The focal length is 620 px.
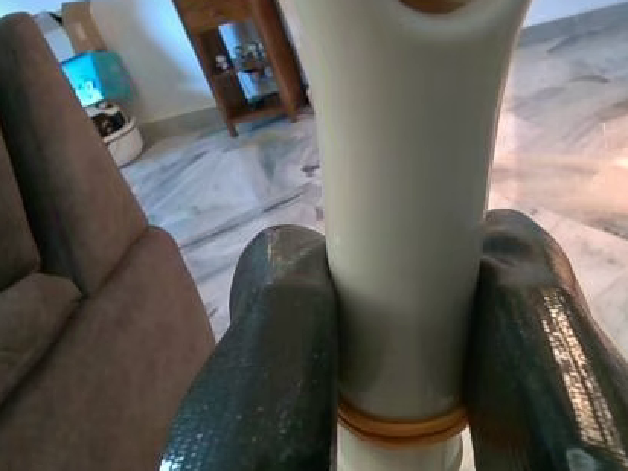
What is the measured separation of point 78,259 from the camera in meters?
0.904

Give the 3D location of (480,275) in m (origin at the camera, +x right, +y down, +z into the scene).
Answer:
(0.023, 0.005, 0.084)

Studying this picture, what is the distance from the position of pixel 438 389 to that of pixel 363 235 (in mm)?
27

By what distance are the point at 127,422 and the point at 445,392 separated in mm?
905

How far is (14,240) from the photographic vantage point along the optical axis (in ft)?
2.795

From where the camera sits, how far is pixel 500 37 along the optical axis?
0.064 meters

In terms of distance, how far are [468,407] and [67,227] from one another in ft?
2.935

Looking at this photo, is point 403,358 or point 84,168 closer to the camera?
point 403,358

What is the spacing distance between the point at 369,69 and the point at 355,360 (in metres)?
0.040

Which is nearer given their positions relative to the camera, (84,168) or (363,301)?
(363,301)

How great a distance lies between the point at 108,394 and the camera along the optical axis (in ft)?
2.892

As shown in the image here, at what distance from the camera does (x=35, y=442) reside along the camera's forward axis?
0.791 m

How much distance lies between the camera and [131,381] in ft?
3.036

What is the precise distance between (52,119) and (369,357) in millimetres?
913

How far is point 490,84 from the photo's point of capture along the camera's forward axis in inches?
2.62

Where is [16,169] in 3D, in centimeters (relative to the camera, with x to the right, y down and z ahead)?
(-40.5, -9.0, 87.2)

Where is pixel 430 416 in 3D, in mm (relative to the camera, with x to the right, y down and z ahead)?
(17, 26, 89)

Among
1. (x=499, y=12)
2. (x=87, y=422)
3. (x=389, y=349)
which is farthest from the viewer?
(x=87, y=422)

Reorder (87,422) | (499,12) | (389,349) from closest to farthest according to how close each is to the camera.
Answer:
(499,12)
(389,349)
(87,422)

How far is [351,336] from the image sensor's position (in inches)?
3.26

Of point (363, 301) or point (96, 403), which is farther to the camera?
point (96, 403)

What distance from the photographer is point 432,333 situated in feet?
0.266

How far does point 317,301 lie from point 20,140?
2.945 ft
